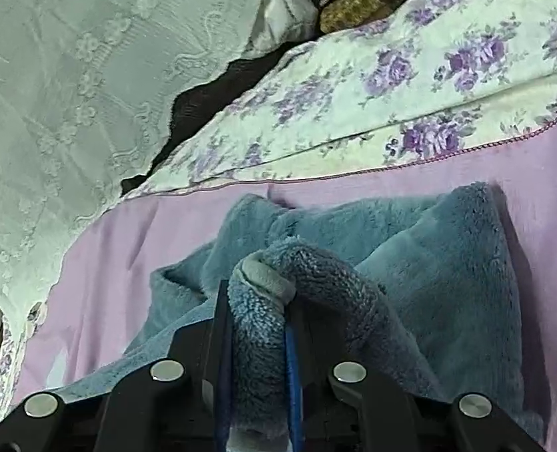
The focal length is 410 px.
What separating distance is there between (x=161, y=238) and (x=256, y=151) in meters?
0.181

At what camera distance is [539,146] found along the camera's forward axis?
7.09 inches

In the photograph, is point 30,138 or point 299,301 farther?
point 30,138

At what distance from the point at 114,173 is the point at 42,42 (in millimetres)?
284

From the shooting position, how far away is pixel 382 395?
0.074 meters

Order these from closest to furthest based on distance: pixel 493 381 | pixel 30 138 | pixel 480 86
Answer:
pixel 493 381 → pixel 480 86 → pixel 30 138

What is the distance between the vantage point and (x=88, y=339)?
498mm

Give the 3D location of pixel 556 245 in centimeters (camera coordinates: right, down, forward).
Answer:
(12.8, 1.2, 15.9)

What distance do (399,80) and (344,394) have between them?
247 mm

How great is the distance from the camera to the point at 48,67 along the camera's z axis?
0.529 meters

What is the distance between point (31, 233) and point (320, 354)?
3.155 ft

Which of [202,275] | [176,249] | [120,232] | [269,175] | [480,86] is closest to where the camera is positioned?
[480,86]

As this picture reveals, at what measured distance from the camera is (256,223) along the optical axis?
0.303 meters

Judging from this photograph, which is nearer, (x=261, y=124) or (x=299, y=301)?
(x=299, y=301)

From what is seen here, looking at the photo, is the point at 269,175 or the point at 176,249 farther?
the point at 176,249

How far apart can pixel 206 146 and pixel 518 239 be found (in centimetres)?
40.1

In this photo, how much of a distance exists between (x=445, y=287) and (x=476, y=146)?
0.295 feet

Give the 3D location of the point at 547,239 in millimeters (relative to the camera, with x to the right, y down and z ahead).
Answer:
(127, 9, 164)

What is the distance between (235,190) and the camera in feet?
1.286

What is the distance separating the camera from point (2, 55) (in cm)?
50.4

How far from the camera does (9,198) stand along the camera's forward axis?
0.766 metres

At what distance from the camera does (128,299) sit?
0.475 meters

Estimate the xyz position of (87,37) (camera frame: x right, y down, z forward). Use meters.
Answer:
(-0.271, -0.264, 0.493)
